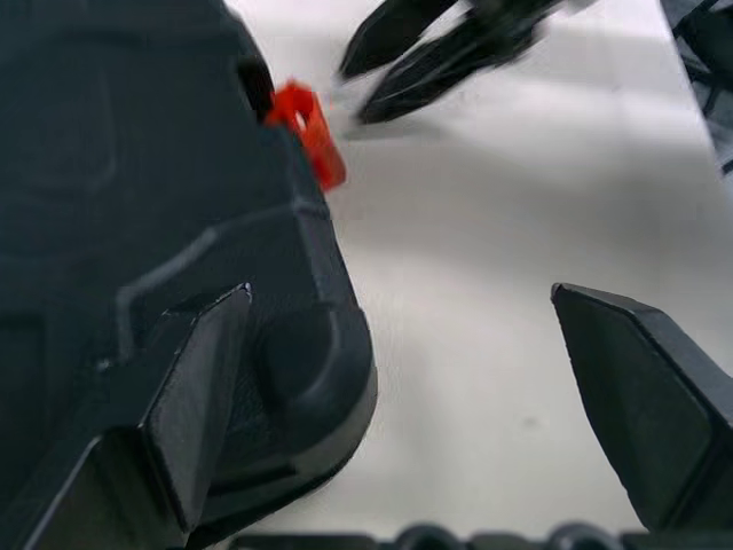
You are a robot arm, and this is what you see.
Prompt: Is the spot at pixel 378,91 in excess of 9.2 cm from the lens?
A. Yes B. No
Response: A. Yes

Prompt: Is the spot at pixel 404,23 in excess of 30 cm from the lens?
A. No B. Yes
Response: A. No

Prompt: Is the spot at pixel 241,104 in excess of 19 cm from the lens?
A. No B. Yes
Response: A. No

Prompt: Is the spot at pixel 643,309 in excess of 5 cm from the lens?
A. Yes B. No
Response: A. Yes

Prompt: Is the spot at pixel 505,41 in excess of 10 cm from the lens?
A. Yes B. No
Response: A. Yes

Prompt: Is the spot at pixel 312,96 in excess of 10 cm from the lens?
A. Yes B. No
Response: A. Yes

